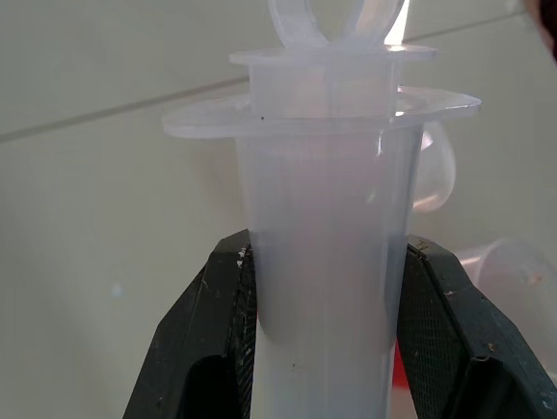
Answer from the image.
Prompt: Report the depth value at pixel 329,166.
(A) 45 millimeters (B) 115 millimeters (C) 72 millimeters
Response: (C) 72 millimeters

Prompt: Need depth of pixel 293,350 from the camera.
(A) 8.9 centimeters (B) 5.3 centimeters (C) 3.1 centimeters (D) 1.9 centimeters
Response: (A) 8.9 centimeters

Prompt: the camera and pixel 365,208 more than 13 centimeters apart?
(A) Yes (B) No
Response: (B) No

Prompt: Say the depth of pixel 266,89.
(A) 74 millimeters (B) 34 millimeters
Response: (A) 74 millimeters

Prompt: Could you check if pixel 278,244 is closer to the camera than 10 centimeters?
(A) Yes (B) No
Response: (A) Yes

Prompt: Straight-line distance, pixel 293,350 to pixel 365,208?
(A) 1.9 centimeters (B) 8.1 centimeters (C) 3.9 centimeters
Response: (C) 3.9 centimeters

